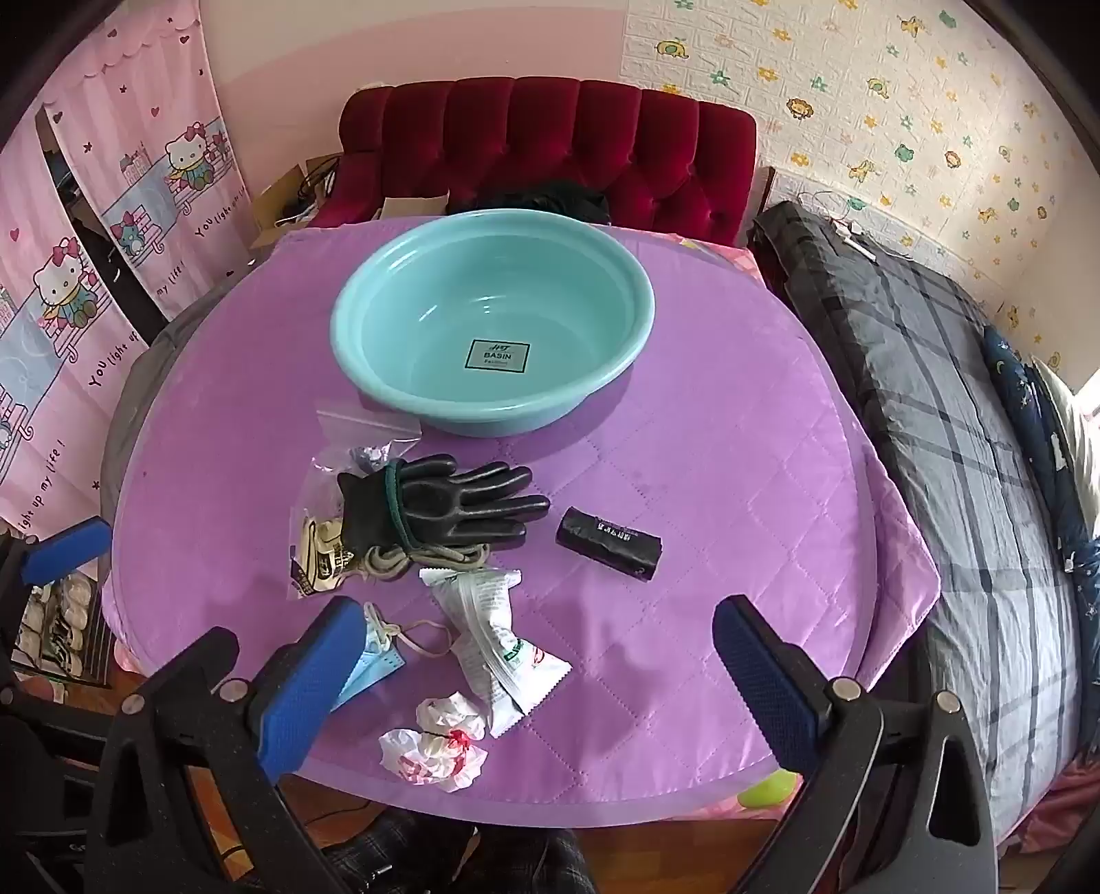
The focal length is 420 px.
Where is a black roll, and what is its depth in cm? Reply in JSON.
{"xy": [609, 544], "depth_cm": 29.5}
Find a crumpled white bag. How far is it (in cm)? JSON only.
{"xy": [434, 747], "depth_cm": 22.0}
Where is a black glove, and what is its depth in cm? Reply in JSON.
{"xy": [441, 509], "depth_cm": 27.4}
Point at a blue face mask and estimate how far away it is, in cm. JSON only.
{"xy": [375, 664], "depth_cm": 26.4}
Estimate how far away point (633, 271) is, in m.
0.336
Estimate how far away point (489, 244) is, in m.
0.399
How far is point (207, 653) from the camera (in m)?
0.094
